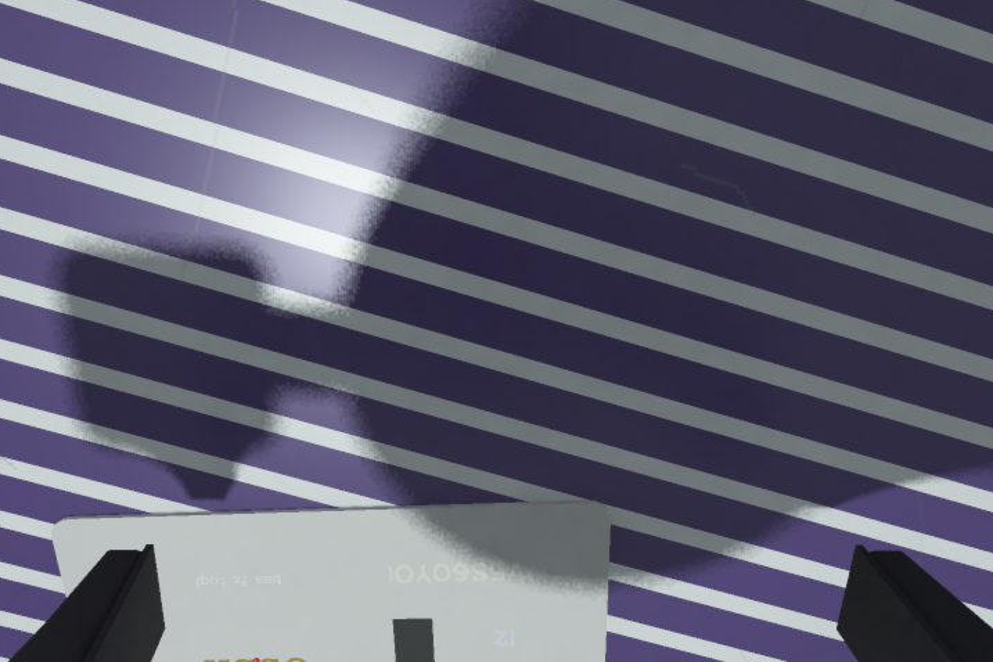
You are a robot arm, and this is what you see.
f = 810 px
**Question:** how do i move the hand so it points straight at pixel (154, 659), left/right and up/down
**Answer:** Correction is 2.1 in to the left and 1.3 in down.

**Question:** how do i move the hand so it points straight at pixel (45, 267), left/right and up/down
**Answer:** Correction is 2.4 in to the left and 1.4 in up.

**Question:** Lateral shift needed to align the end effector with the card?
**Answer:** 0.7 in to the left.

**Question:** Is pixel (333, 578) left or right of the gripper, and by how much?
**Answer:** About 1.0 in to the left.

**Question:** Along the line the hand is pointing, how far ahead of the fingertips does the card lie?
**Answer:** About 0.8 in.

